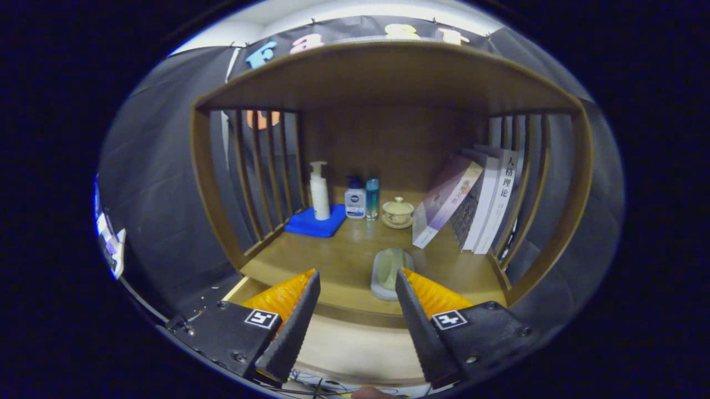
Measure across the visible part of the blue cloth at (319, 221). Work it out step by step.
Actual size: about 16.5 cm
Edges: (286, 226), (344, 219)
Size in the image = sqrt((344 - 286)^2 + (226 - 219)^2) = 58 px
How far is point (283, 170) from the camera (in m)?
0.44
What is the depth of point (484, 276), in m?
0.26
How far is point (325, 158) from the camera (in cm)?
50.3
